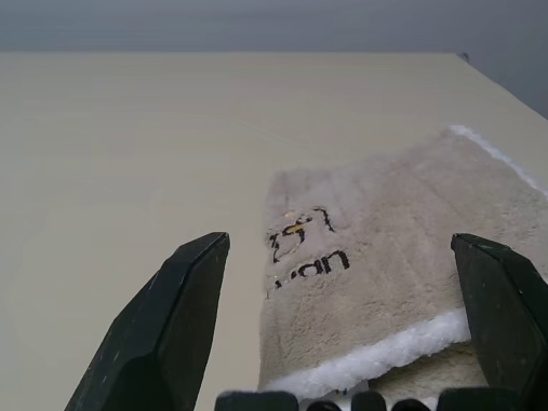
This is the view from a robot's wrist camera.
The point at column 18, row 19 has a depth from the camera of 866 mm.
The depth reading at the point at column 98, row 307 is 263 mm.
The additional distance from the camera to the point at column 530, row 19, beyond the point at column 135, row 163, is 397 mm.
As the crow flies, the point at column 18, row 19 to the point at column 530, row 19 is 1033 mm.
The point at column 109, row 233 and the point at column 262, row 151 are 198 mm apart.
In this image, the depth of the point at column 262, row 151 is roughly 475 mm.
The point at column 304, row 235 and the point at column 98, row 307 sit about 145 mm from each other.
